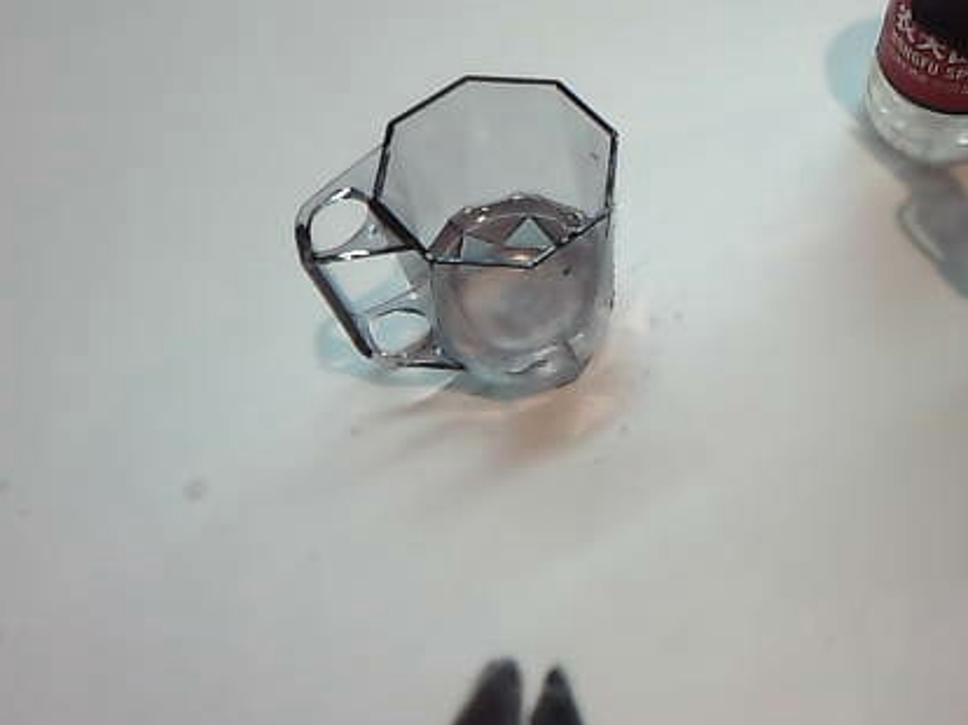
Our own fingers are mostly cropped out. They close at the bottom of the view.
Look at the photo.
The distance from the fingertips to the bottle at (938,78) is 377 millimeters.
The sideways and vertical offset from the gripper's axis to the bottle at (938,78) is 129 millimeters right and 55 millimeters down.
